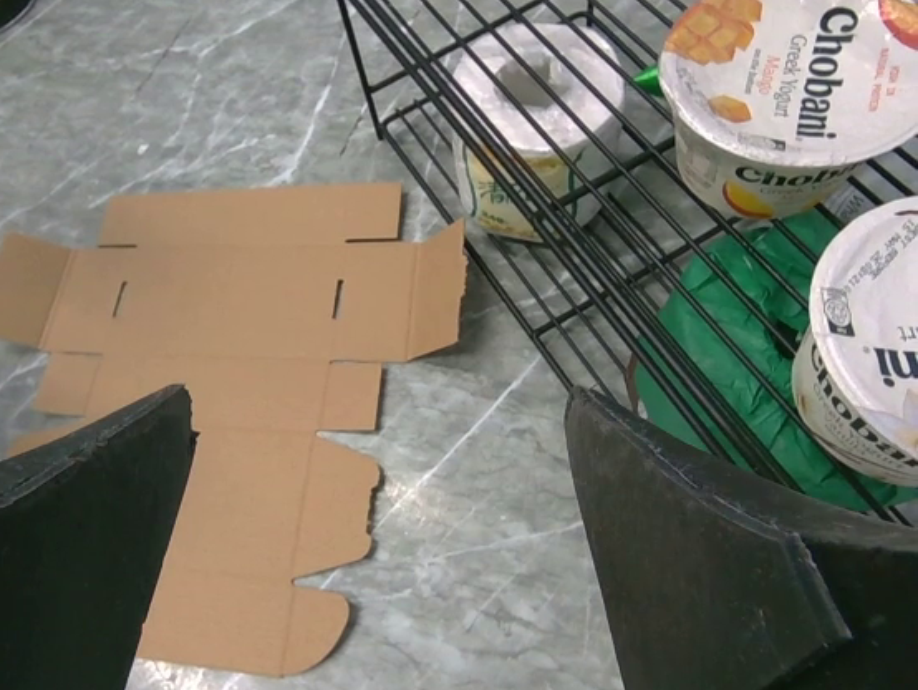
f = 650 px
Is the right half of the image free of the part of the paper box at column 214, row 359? yes
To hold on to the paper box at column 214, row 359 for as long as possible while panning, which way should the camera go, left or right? left
